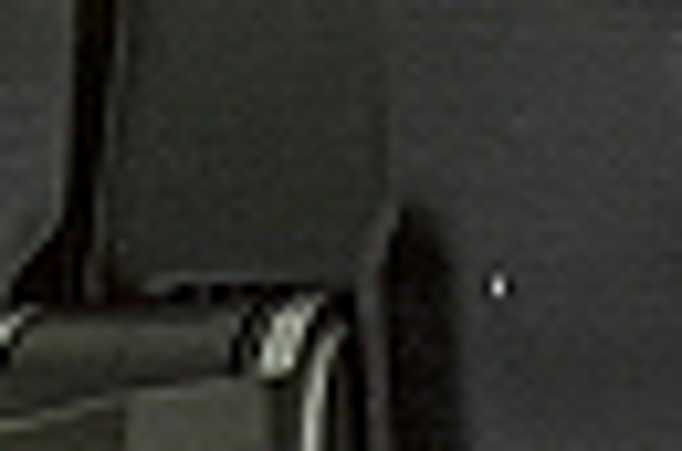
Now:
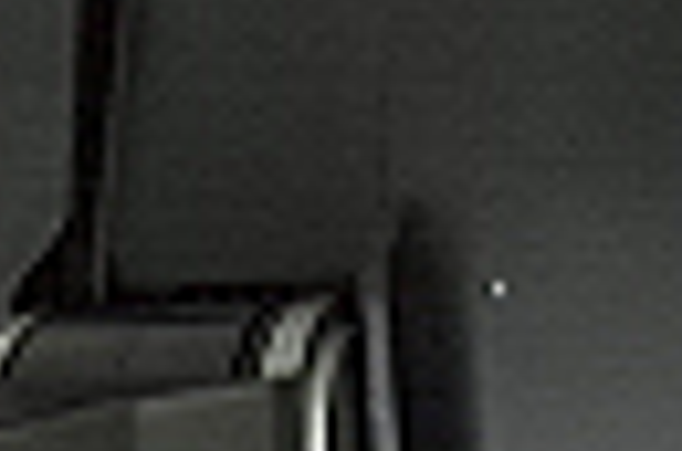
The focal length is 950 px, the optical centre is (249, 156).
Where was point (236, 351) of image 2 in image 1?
[233, 351]
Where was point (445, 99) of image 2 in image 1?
[444, 99]
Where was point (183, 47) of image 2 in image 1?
[181, 43]
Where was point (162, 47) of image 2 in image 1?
[160, 43]
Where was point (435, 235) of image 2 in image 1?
[433, 235]
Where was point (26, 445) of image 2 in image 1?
[24, 448]
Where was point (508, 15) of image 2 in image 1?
[507, 15]
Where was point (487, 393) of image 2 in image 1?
[484, 393]
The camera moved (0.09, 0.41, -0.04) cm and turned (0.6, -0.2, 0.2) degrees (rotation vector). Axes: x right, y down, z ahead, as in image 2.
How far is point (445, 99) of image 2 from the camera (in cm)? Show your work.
Match in image 1: (444, 99)
Lens distortion: small
Without the rotation = (444, 99) rotated by (-0.6, 0.2, -0.2) degrees = (447, 108)
Parallax in y = 108 − 99 = 9 px, too small to triangulate
Depth by eye ≈ 44.2 cm
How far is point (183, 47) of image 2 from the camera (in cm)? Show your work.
Match in image 1: (181, 43)
Lens distortion: small
Without the rotation = (181, 43) rotated by (-0.6, 0.2, -0.2) degrees = (184, 53)
Parallax in y = 53 − 47 = 6 px, too small to triangulate
Depth by eye ≈ 57.7 cm
